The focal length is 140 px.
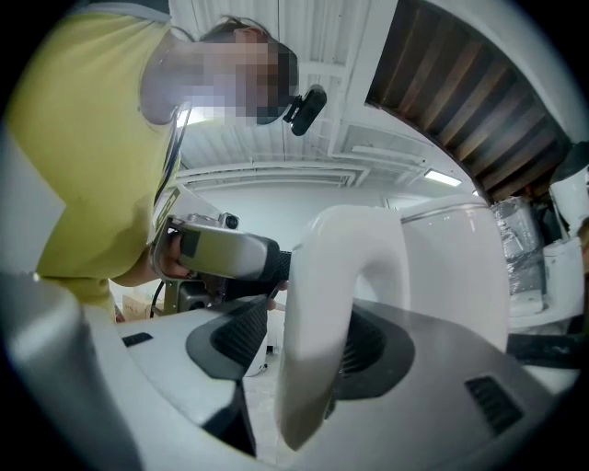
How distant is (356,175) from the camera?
2.131m

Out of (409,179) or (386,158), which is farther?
(409,179)

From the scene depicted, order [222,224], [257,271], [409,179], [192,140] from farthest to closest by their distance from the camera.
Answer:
[409,179] → [192,140] → [222,224] → [257,271]

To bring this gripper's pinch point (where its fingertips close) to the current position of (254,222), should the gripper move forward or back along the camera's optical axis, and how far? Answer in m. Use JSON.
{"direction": "forward", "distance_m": 2.065}

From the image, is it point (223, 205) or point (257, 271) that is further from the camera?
point (223, 205)

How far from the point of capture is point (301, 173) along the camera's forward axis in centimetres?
209.1

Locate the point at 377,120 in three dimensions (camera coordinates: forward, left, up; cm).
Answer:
(123.0, -96.4, 131.1)

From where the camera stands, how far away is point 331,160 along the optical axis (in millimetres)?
2150

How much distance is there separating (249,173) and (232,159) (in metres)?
0.513

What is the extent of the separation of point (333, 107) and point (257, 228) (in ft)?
6.517

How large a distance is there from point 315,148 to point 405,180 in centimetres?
193.5

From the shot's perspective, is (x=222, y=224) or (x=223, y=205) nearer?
(x=222, y=224)

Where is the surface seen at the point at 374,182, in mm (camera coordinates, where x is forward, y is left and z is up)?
(2384, -1507, 960)

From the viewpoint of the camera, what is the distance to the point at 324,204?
2.250 m

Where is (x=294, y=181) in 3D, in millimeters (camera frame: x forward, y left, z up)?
(2276, 26, 863)

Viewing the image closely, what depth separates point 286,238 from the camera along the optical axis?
2084 millimetres

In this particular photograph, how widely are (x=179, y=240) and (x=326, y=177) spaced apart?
98.07 inches

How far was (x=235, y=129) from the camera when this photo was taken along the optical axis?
159.6 centimetres

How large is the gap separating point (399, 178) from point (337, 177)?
124.5cm

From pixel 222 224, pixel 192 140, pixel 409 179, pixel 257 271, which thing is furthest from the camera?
pixel 409 179

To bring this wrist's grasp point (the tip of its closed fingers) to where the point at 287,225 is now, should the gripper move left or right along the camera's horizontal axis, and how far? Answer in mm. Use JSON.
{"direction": "left", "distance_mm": 116}

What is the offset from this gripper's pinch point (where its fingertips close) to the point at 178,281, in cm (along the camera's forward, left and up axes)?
(0.4, 11.0, 0.5)

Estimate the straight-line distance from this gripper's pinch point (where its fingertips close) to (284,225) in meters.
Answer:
2.053

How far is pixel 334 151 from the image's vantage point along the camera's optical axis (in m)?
1.757

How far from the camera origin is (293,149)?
202.9 centimetres

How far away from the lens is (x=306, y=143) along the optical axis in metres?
1.920

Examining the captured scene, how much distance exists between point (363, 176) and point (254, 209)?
1878 mm
